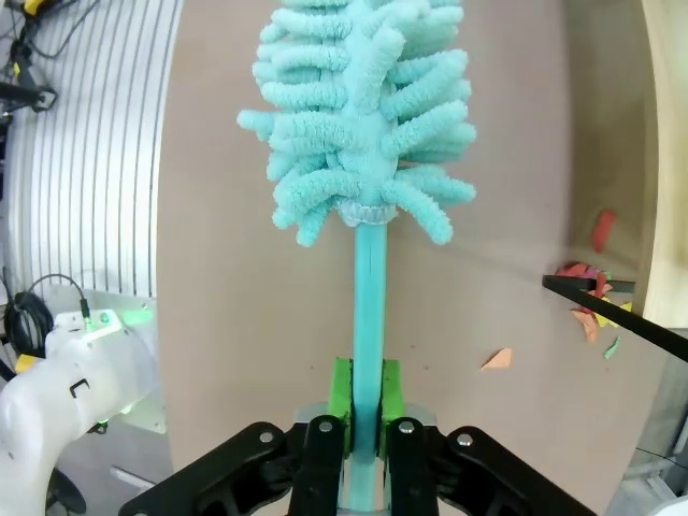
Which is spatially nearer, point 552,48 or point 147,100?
point 552,48

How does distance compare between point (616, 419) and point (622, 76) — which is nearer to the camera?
point (622, 76)

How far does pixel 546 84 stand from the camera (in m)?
0.31

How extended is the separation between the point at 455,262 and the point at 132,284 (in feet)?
1.55

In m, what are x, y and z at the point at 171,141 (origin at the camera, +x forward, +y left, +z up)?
(0.360, 0.177, 0.130)

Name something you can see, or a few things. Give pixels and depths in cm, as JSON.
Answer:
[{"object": "duster", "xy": [360, 119], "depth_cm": 10.1}]

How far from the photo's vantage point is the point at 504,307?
35.1 centimetres

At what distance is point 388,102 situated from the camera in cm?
9.9

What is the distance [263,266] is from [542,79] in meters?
0.33

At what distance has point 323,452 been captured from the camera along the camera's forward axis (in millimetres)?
92

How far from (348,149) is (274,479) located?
95mm

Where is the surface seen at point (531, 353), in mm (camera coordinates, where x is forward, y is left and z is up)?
(354, -190, -86)

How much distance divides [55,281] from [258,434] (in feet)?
2.21

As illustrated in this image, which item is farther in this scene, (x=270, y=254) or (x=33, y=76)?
(x=33, y=76)

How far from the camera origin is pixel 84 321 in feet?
1.67

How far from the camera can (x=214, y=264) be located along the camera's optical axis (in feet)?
1.23

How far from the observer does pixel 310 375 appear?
1.248ft

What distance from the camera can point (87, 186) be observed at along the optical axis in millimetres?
531
